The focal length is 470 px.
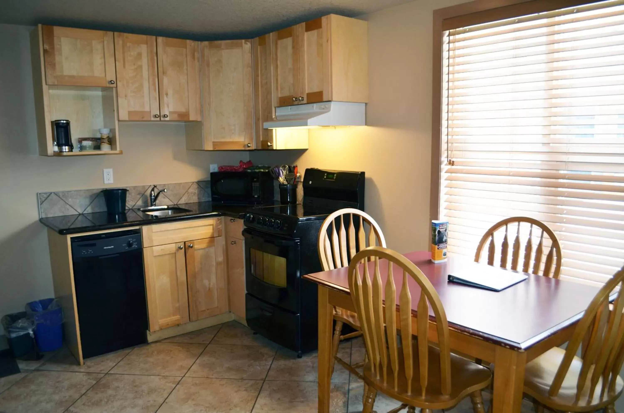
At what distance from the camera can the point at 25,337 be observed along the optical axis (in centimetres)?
320

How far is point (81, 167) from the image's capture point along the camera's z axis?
3643mm

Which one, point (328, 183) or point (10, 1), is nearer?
point (10, 1)

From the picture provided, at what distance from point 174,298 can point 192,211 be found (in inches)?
26.3

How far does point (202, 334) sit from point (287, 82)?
1980mm

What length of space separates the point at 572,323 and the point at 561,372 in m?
0.18

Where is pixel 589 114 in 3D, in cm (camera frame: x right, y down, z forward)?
(135, -45, 230)

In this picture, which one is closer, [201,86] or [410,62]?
[410,62]

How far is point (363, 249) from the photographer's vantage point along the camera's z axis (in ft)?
5.86

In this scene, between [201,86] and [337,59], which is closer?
[337,59]

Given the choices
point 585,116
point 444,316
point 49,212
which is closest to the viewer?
point 444,316

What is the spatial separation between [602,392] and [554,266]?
83 cm

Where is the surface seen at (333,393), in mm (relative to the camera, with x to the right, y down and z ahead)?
(123, 1059, 2682)

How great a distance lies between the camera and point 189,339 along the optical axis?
11.5ft

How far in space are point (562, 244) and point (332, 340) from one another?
1309 millimetres

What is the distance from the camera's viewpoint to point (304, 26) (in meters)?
3.26

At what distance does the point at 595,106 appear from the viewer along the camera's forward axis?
2.28m

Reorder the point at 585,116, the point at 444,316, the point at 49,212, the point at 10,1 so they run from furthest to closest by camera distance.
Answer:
the point at 49,212 > the point at 10,1 > the point at 585,116 > the point at 444,316

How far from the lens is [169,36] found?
12.6 feet

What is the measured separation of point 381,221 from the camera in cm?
337

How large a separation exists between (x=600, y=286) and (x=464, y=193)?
0.87 metres

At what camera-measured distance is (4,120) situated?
3326 mm

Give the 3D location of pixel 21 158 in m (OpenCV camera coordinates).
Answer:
(-2.09, -0.35, 3.41)
